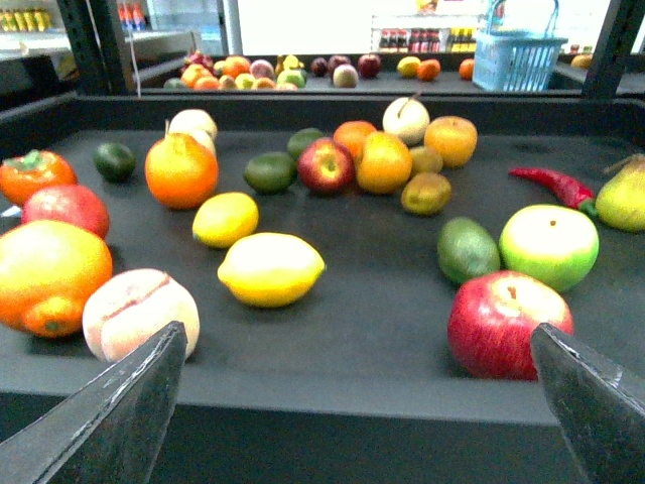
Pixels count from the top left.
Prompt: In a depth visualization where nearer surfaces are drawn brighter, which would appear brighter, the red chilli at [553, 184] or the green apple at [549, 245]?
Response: the green apple

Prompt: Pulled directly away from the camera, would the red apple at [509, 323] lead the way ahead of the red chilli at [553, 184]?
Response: no

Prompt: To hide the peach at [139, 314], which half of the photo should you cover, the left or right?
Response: left

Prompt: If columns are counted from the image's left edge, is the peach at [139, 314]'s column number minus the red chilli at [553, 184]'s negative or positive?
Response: negative

